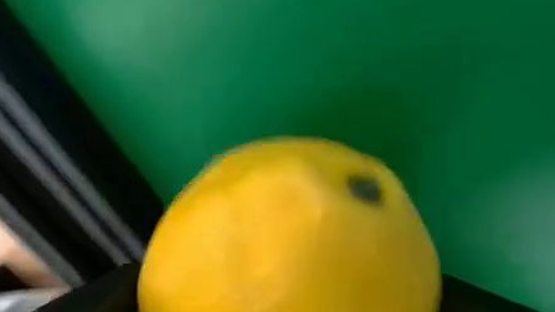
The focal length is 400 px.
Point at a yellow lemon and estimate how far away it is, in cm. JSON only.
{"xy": [291, 277], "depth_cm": 7.1}
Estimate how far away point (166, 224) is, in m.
0.09
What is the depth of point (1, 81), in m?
0.12
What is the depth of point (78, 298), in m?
0.08
